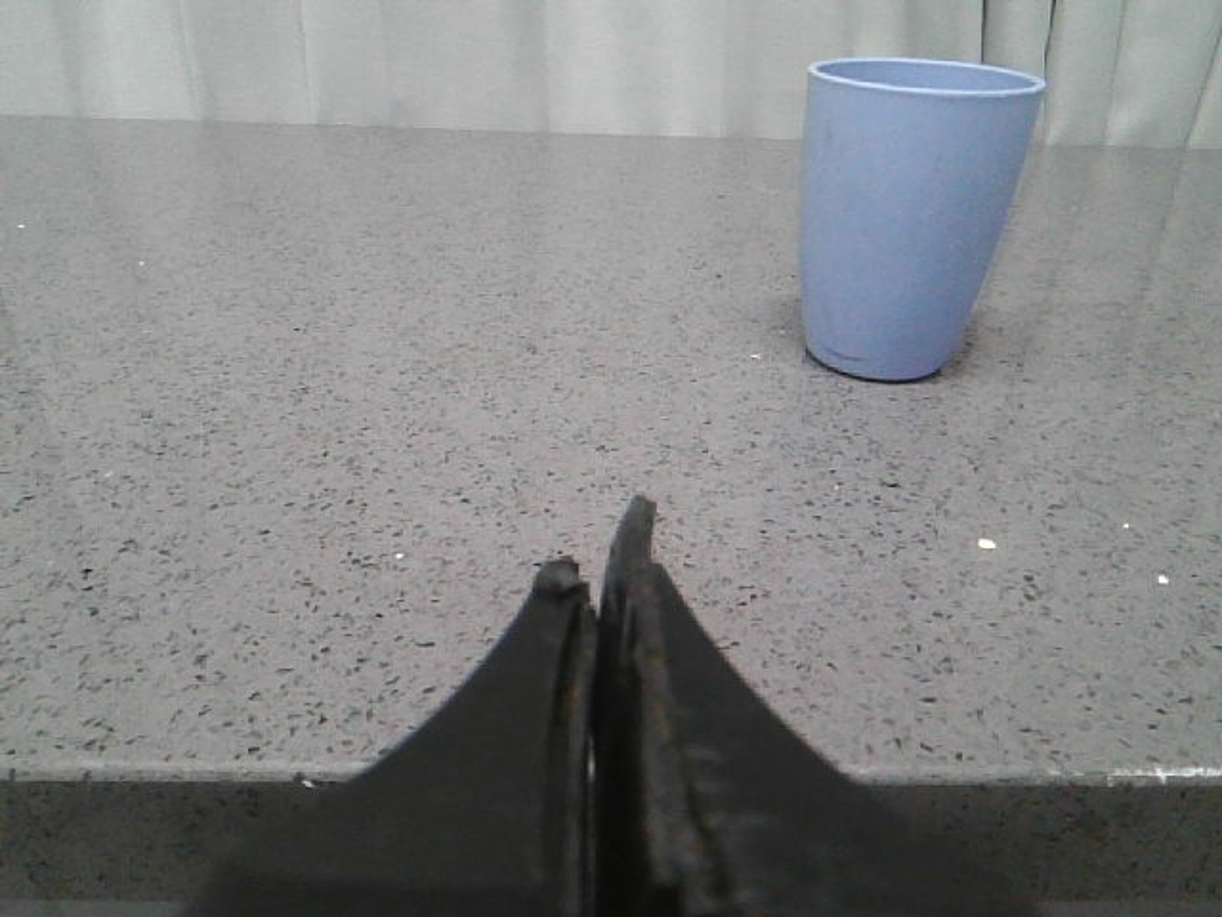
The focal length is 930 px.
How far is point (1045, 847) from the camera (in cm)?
19.6
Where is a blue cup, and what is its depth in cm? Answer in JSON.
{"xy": [919, 214], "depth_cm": 31.2}
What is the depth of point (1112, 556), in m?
0.258
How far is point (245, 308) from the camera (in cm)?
40.5
